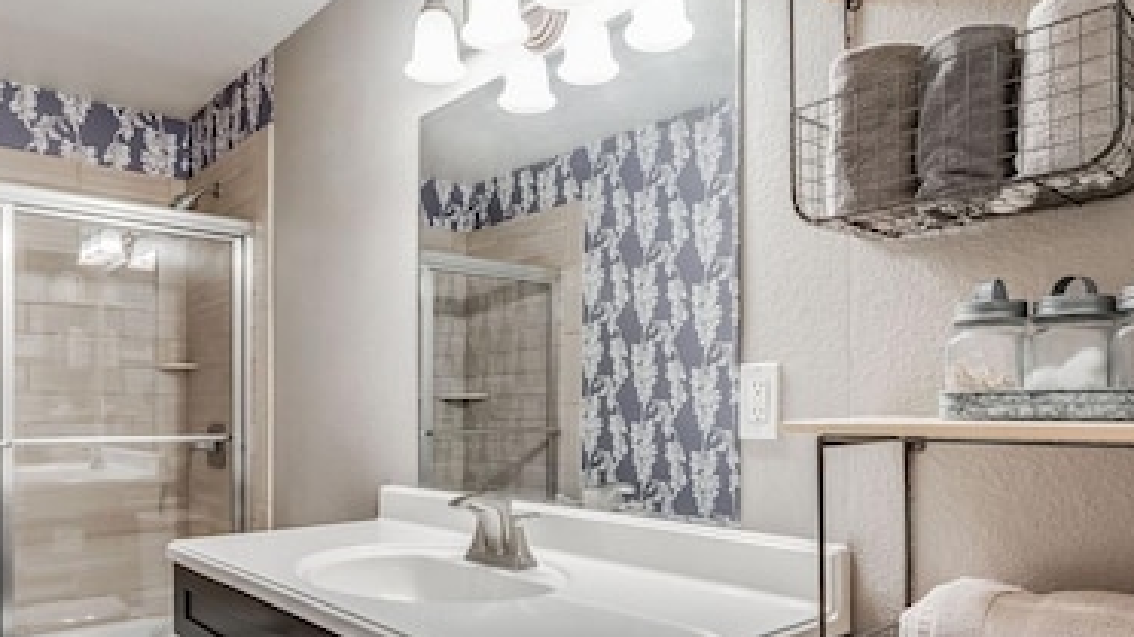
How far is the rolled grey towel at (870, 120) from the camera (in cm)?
100.8
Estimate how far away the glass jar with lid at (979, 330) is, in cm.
89.0
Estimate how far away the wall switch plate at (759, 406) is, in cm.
128.8
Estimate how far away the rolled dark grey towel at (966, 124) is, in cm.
93.0
